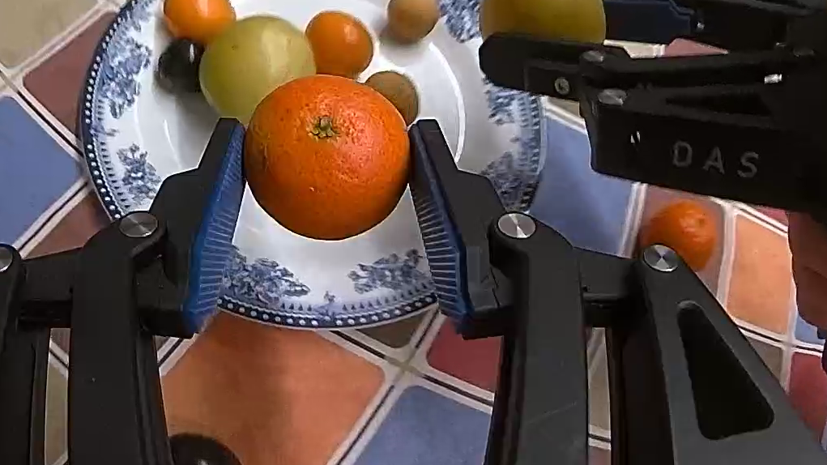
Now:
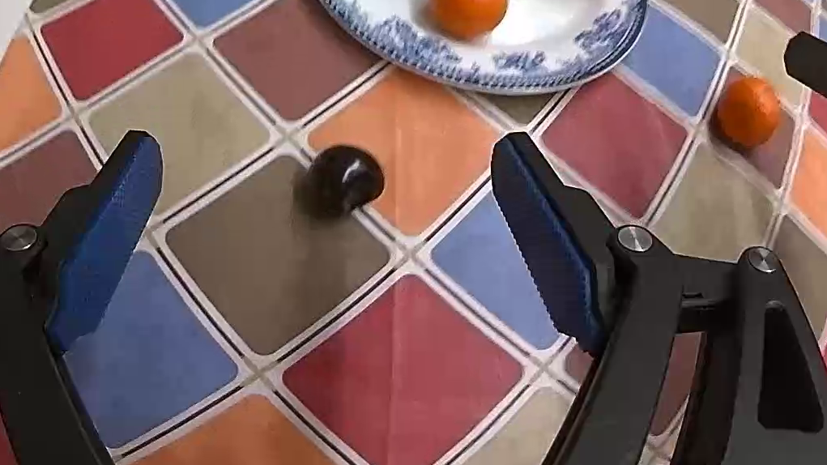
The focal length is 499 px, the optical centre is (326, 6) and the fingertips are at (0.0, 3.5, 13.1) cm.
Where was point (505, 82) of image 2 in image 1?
[370, 312]
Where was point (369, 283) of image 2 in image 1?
out of view
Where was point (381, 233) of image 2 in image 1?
out of view
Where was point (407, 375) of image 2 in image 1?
out of view
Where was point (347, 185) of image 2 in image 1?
out of view
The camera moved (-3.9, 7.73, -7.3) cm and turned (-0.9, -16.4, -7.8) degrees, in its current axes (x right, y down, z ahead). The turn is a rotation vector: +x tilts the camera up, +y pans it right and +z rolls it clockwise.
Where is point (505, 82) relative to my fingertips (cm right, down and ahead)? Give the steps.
Match in image 1: (370, 312)
Lens distortion: too large to triangulate
Estimated depth ~ 22.3 cm
Right of the camera ~ 8.4 cm
Down from the camera ~ 3.6 cm
From the fingertips = (right, down, depth) - fingertips = (8.4, 3.6, 22.3) - (0.0, 3.5, 13.1) = (8.4, 0.1, 9.2) cm
Would closing now pinch that exact spot? no
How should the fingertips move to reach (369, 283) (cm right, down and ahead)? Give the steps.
Match in image 1: out of view, so can't triangulate
Estimated depth ~ 17.4 cm
Right of the camera ~ 1.7 cm
Down from the camera ~ 10.9 cm
From the fingertips = (right, down, depth) - fingertips = (1.7, 10.9, 17.4) - (0.0, 3.5, 13.1) = (1.7, 7.4, 4.3) cm
Would closing now pinch that exact spot? no
